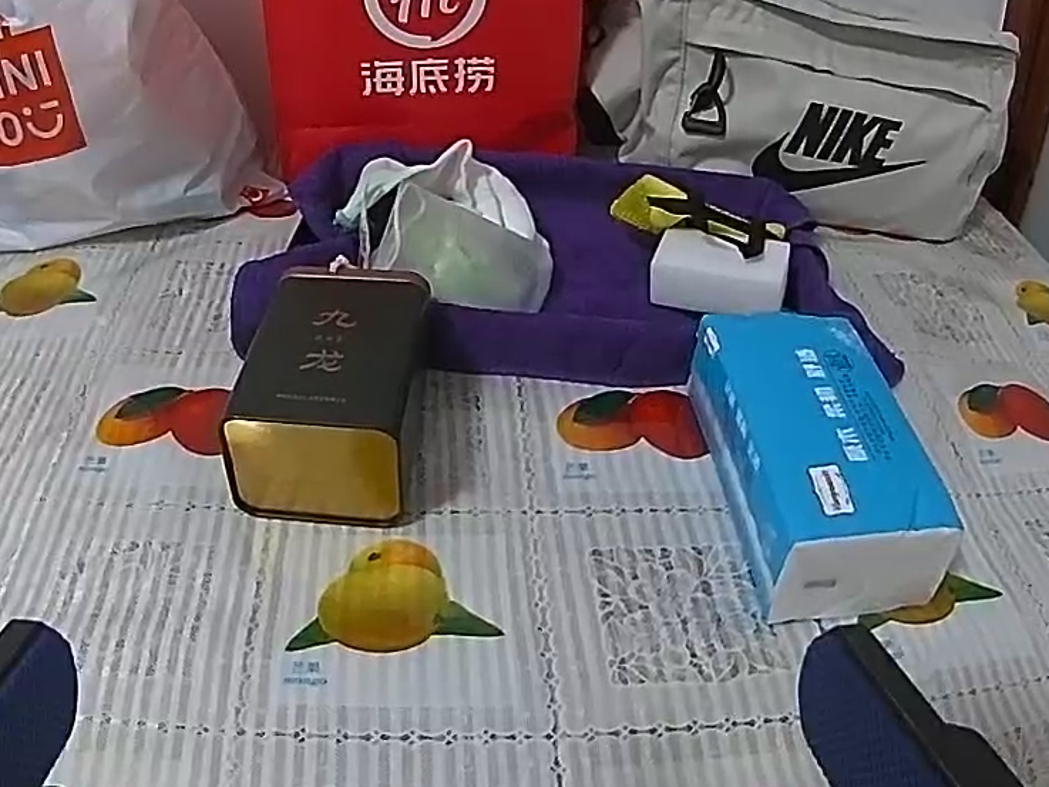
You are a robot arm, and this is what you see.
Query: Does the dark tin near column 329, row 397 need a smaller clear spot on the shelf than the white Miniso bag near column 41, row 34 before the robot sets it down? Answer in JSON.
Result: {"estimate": "yes"}
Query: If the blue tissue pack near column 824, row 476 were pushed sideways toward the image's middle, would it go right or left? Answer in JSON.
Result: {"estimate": "left"}
